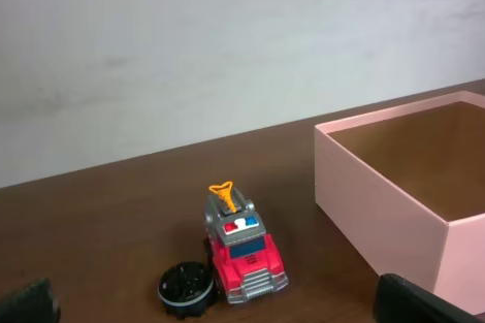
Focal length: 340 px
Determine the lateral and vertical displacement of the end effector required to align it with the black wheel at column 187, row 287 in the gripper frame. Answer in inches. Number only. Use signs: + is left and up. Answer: 1.1, -6.0
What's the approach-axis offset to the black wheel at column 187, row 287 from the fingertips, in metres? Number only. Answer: 0.157
